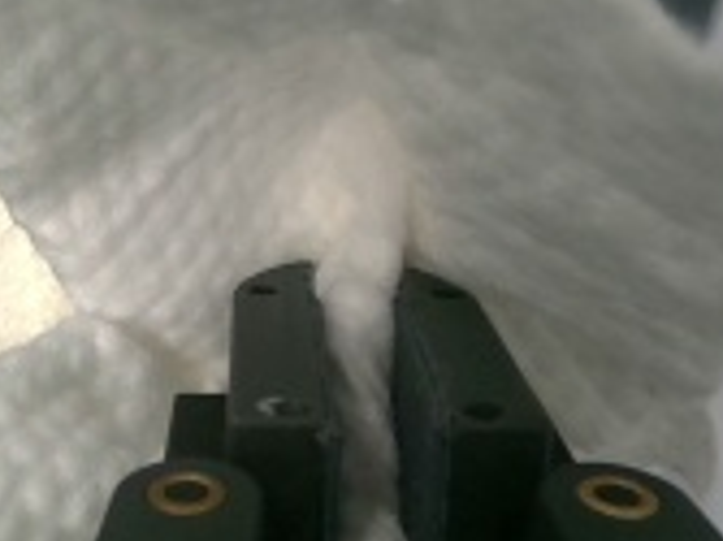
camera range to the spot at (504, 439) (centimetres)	7.8
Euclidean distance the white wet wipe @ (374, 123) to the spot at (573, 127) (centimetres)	2.1
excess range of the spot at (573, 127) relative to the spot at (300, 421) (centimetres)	2.3
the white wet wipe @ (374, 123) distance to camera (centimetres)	10.7
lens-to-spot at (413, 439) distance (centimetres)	8.8
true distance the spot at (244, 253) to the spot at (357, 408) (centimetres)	2.5
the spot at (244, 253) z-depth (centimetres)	10.9
